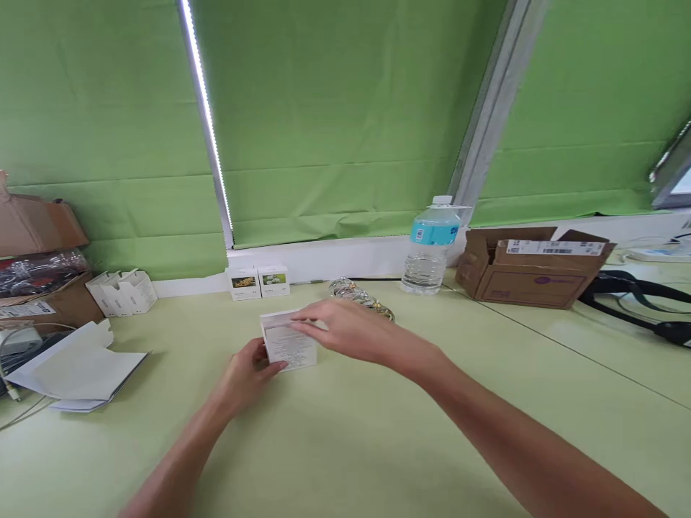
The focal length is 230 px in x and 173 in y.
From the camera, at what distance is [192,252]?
50.5 centimetres

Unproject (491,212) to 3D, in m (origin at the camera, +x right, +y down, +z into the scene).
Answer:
(0.435, -0.197, 0.889)

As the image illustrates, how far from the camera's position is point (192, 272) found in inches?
20.39

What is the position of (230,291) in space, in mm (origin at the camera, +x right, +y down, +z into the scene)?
(-304, 120, 555)

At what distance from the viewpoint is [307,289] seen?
667 millimetres

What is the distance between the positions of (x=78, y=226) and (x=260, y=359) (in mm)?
607

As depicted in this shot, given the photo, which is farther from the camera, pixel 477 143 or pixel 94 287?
pixel 477 143

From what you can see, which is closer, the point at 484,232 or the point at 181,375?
the point at 181,375

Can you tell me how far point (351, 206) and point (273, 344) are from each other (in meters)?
0.577

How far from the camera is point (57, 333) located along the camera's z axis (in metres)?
0.313

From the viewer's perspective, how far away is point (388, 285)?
70.8 cm

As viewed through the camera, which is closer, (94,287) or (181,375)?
(181,375)

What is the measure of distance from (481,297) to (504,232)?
20.4 cm

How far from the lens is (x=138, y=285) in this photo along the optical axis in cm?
43.6

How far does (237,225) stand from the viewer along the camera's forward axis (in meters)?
0.614

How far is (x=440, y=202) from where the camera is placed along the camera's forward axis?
56.4 centimetres

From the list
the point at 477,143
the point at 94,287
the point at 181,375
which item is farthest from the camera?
the point at 477,143

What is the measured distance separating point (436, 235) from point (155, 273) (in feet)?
2.302

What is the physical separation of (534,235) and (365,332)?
2.052 ft

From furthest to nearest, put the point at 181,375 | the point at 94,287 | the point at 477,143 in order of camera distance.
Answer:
the point at 477,143 → the point at 94,287 → the point at 181,375

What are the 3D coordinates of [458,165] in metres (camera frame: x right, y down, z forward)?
(0.301, -0.351, 0.761)

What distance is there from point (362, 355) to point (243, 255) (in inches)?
18.27

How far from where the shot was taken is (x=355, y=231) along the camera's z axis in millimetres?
778
